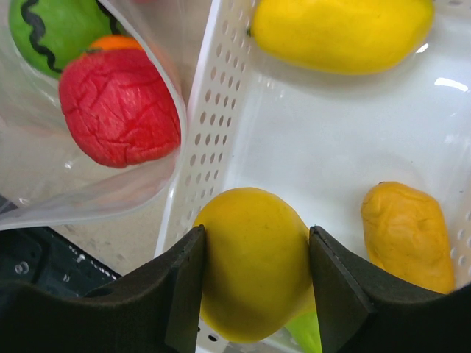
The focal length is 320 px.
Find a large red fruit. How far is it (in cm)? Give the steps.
Pixel: (119, 110)
Opposite edges: (103, 51), (133, 164)
Size in pixels = √((133 - 103)² + (164 - 51)²) = 117 px
Physical size ≈ 5.9 cm
Depth = focal length × physical size / size in pixels = 320 × 5.9 / 117 = 16.1 cm
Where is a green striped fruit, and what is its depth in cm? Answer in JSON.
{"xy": [56, 26], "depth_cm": 22.9}
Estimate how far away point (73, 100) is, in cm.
15.7
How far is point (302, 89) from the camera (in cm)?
26.5
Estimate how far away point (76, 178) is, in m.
0.332
